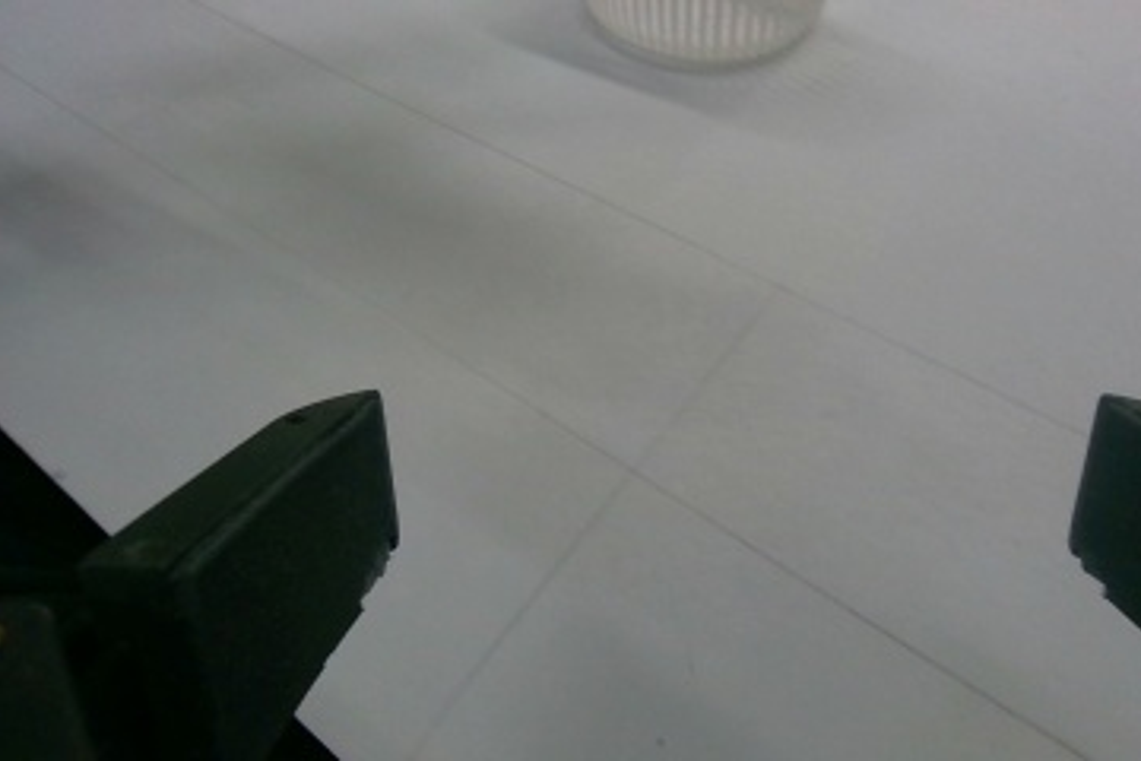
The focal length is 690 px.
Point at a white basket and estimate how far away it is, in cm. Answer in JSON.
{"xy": [695, 33], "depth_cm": 31.6}
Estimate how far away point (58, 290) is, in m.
0.26
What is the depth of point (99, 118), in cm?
32.1
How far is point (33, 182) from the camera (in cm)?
29.8
